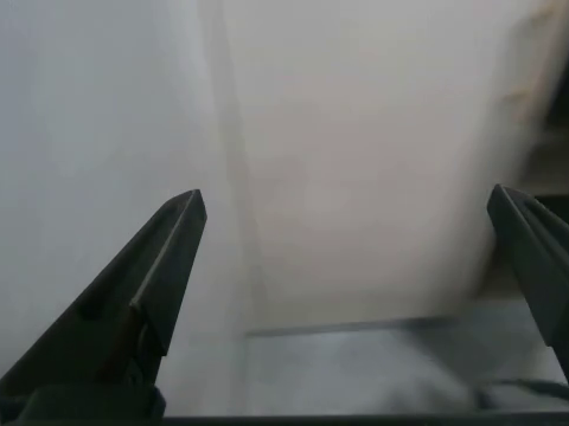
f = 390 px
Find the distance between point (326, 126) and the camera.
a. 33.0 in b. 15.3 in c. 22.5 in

c

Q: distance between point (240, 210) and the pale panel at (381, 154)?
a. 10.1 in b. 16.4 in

a

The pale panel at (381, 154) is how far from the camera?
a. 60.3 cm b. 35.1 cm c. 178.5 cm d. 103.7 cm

a

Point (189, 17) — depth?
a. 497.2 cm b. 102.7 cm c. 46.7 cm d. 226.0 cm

c

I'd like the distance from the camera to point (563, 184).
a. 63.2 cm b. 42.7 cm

a

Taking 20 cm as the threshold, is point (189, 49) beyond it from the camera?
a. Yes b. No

a

